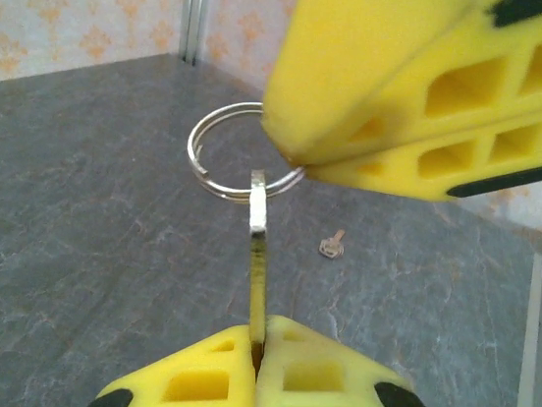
1. Report the depth value at the spot at [241, 188]. (in cm)
46.5
2. In this picture, how far from the camera is the spot at [146, 6]? (in cm)
66.2
3. how far apart the spot at [5, 63] and the spot at [241, 188]
(in cm)
38.1
4. Which one is closer up, the spot at [9, 283] or the spot at [5, 63]?
spot at [9, 283]
5. which one closer to camera, the spot at [80, 51] or the spot at [49, 136]?
spot at [49, 136]
6. How far back from the lens is the spot at [143, 267]? (in cm)
33.8
7. Estimate the true distance between the spot at [146, 6] and the spot at [80, 51]. (in cm)
14.8
